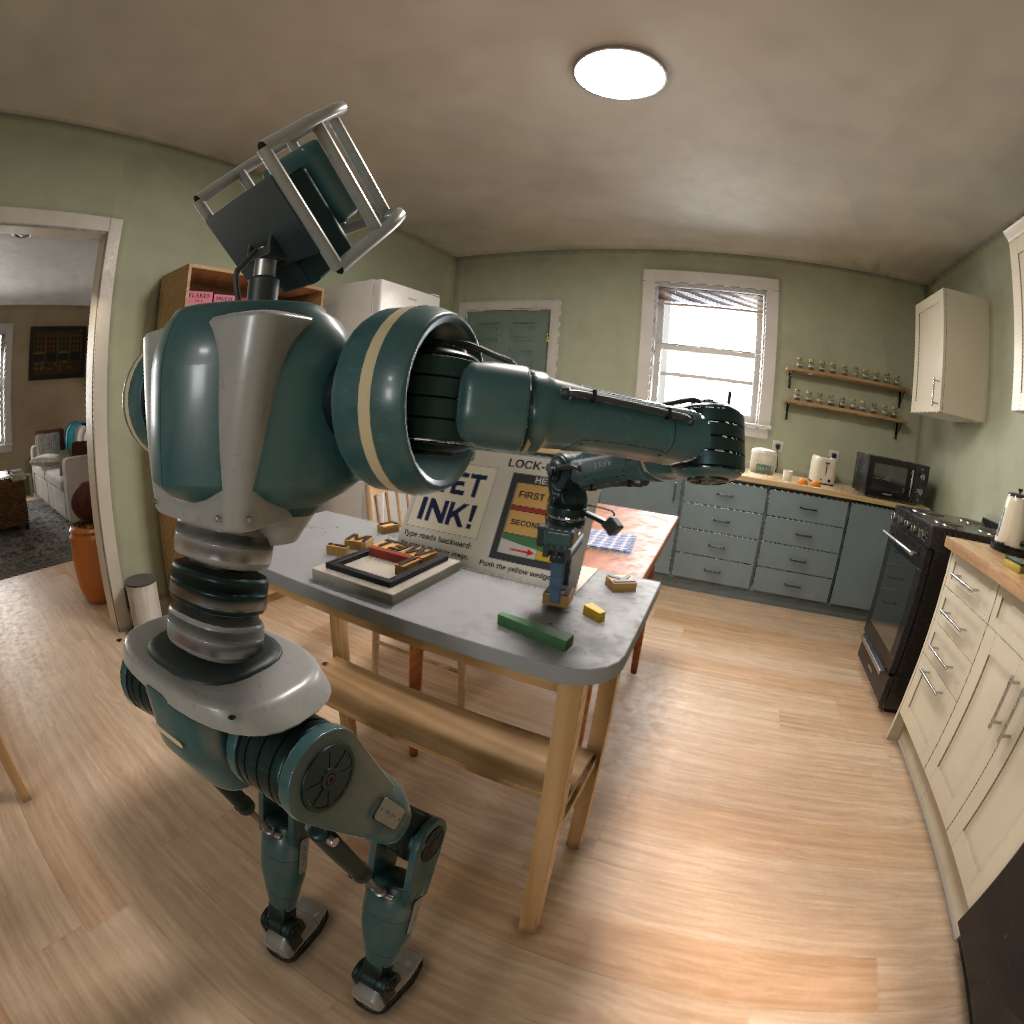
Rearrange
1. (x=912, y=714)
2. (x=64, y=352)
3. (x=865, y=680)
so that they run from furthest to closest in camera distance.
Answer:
(x=64, y=352) > (x=865, y=680) > (x=912, y=714)

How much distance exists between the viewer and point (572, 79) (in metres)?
1.374

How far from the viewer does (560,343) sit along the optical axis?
3.901 metres

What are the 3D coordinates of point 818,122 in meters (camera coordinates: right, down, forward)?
(1.248, -1.587, 1.262)

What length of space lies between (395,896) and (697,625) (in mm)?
2423

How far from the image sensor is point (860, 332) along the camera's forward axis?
112.32 inches

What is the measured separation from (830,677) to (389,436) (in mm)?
2601

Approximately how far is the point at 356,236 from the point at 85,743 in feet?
11.094

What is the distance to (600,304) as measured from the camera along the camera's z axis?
3.693m

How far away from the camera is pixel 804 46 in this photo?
33.83 inches

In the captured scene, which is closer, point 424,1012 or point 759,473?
point 424,1012

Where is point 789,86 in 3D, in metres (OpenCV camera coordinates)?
(1.021, -1.566, 1.104)

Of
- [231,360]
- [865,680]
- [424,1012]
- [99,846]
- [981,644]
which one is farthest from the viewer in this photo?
[865,680]

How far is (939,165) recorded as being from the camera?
45.44 inches

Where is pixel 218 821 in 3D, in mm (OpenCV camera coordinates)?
(-865, 912, 1058)

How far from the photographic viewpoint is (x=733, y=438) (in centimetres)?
48.6

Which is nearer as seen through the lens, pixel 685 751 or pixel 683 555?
pixel 685 751

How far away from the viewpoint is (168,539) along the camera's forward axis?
2078 mm

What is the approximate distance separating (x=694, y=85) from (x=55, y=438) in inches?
278.20

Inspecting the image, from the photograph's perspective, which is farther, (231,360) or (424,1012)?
(424,1012)

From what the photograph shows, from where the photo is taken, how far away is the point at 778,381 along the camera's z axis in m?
3.218

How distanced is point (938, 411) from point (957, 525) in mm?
826

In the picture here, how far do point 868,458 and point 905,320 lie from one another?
131.7 centimetres
